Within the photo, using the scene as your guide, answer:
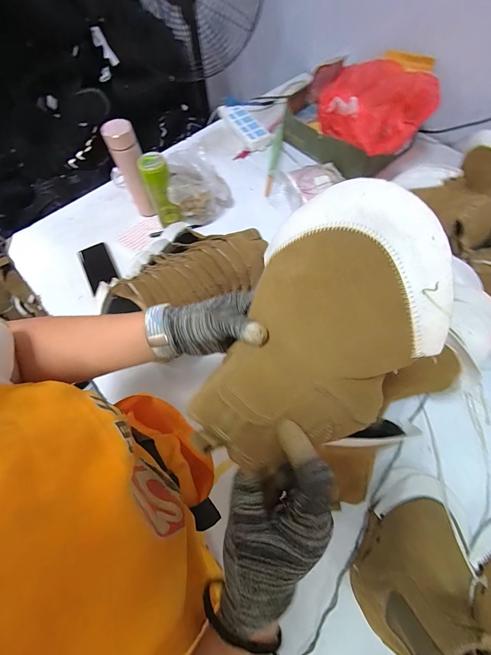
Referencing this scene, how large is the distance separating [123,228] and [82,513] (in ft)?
2.696

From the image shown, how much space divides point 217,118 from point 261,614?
1345mm

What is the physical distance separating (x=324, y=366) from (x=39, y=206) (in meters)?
1.690

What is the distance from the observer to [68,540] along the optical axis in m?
0.195

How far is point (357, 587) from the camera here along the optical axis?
45.5 cm

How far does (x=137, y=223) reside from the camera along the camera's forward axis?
86.9 cm

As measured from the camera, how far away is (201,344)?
0.340m

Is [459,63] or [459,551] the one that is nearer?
[459,551]

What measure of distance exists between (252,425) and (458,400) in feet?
1.866

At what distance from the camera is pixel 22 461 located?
0.200 metres

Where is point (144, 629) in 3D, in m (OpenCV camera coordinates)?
(-0.066, 0.196, 0.193)

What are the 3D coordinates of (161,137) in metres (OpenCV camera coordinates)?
(-0.501, -1.125, 1.760)

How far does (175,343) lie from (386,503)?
1.521ft

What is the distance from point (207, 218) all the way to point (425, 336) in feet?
2.409

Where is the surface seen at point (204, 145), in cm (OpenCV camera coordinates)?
(-13.8, -61.8, 100.6)

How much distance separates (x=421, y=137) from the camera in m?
0.989

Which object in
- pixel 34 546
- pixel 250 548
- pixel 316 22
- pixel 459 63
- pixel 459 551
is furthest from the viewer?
pixel 459 63

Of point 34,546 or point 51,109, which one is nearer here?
point 34,546

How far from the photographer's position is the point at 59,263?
2.752ft

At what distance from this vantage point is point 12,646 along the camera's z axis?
0.477 ft

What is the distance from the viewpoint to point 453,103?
1.772m

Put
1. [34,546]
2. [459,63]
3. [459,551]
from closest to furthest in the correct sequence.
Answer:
[34,546]
[459,551]
[459,63]

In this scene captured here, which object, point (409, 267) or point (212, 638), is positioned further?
point (212, 638)
